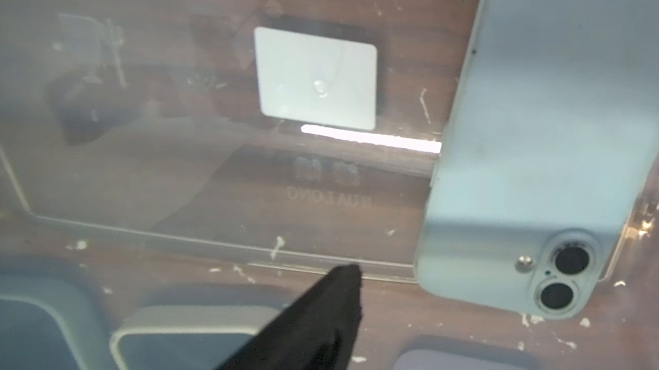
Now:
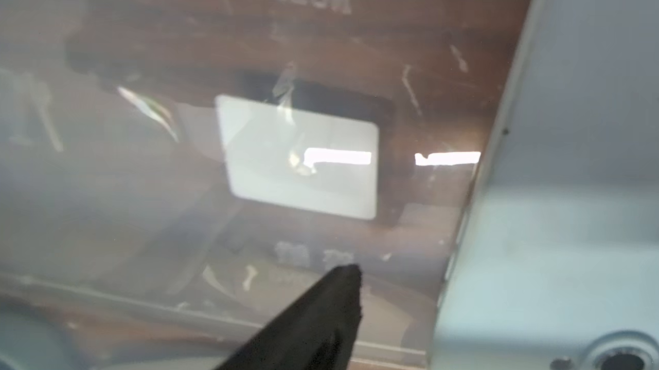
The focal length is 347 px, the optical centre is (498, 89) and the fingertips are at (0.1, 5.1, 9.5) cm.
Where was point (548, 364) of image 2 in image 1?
[513, 264]
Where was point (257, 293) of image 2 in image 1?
[277, 209]
